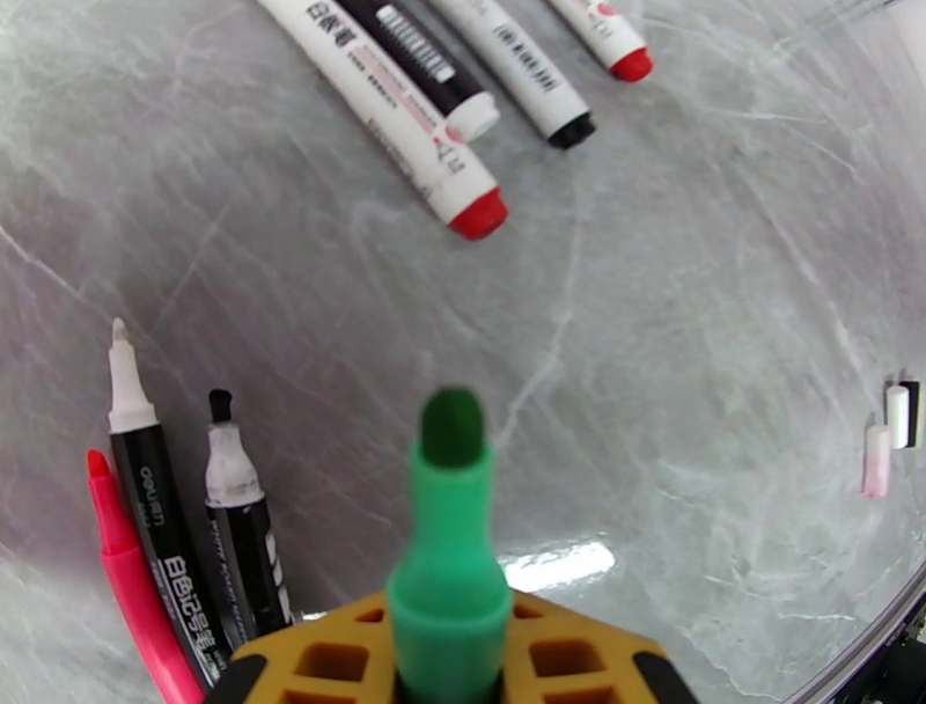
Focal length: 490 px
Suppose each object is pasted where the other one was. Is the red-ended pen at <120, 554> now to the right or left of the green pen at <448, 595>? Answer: right
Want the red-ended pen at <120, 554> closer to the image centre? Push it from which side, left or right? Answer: left
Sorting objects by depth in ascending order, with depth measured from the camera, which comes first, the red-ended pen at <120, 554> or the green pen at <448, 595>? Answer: the green pen
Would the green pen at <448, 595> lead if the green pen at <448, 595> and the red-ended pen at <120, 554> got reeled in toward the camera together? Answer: yes
